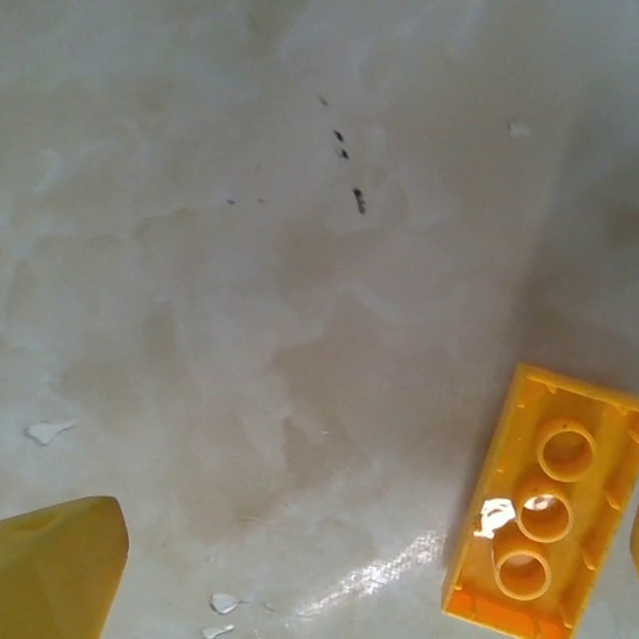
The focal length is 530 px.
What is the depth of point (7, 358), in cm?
15.0
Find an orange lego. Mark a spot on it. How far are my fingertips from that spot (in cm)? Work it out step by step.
Where the fingertips would meet: at (380, 523), depth ~ 9.3 cm
Orange lego: at (573, 439), depth ~ 11.9 cm
Ahead = object depth - fingertip depth = 11.9 - 9.3 = 2.6 cm
Right of the fingertips ~ 4.4 cm
Down from the fingertips ~ -0.9 cm
Distance = sqrt(ahead**2 + right**2 + down**2) = sqrt(2.6**2 + 4.4**2 + (-0.9)**2) = 5.2 cm
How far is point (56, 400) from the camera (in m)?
0.150
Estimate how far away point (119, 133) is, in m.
0.135
